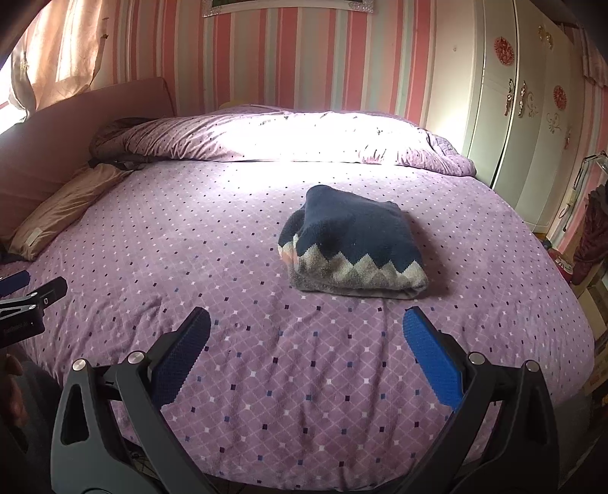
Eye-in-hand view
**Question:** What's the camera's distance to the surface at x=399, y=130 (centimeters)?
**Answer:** About 105.7 centimeters from the camera.

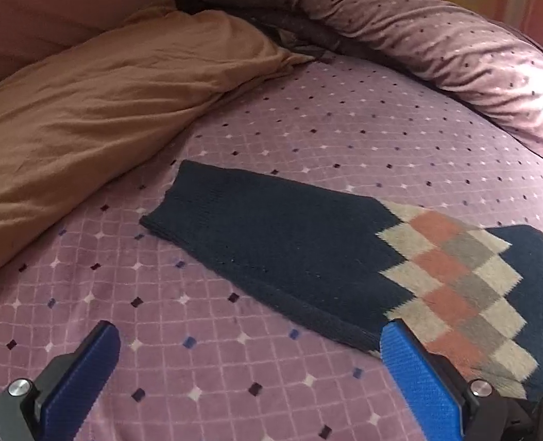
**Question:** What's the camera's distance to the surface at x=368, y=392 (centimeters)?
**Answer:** About 18.4 centimeters from the camera.

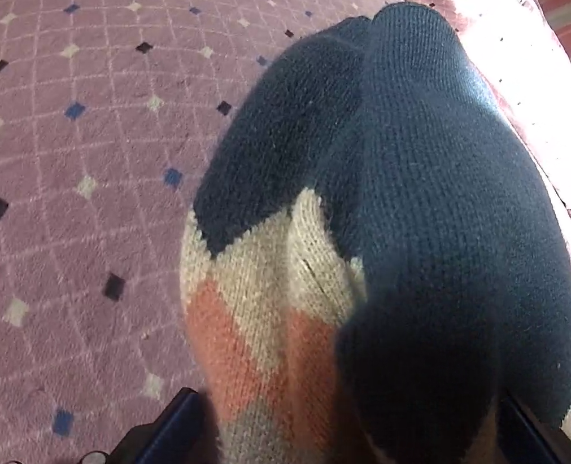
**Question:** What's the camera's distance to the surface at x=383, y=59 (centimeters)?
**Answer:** About 15.0 centimeters from the camera.

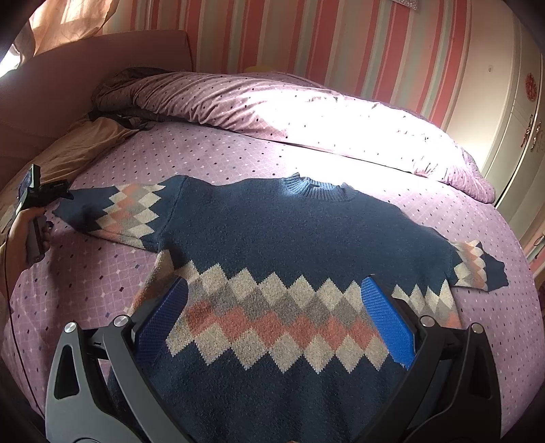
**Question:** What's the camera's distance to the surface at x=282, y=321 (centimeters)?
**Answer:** About 25.1 centimeters from the camera.

